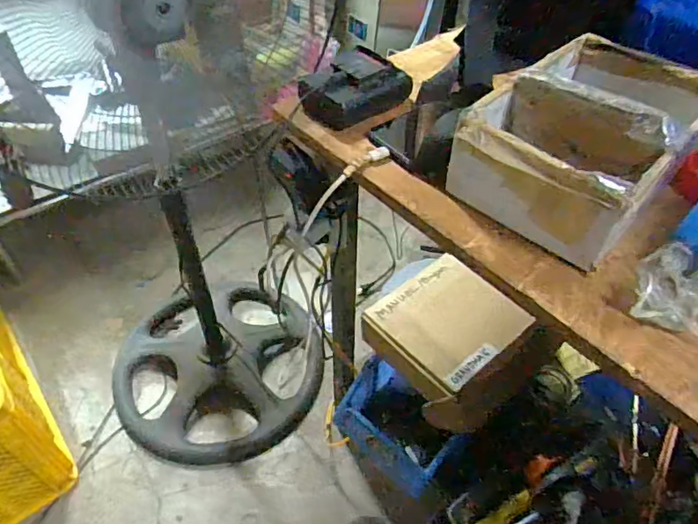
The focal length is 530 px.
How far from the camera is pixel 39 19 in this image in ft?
5.217

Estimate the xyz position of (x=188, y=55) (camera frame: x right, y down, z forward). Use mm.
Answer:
(-481, -621, 1612)

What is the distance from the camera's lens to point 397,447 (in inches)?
35.84

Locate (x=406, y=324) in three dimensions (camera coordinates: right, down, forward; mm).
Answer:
(96, 105, 884)

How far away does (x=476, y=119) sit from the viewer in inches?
16.09

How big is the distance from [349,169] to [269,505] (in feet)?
2.775

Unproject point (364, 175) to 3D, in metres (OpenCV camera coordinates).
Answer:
(0.015, -0.081, 0.500)

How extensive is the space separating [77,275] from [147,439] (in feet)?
1.976

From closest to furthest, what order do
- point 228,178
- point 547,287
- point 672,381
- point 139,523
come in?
point 672,381 < point 547,287 < point 139,523 < point 228,178

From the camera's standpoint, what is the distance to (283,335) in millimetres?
1261

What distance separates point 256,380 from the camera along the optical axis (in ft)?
4.031

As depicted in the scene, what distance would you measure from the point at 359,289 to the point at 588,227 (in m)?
1.106

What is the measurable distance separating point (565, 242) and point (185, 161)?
1.369 m

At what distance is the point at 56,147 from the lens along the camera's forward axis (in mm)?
1487

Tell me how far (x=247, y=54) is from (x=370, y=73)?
1242 millimetres

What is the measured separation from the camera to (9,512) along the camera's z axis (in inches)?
40.60

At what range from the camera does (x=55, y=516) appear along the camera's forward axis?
107.7 centimetres

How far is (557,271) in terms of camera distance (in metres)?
0.414

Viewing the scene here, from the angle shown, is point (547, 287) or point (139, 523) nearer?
point (547, 287)

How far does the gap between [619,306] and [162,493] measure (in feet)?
3.400

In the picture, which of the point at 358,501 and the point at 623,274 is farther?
the point at 358,501

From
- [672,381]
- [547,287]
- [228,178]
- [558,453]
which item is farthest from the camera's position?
[228,178]

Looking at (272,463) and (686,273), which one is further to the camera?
(272,463)
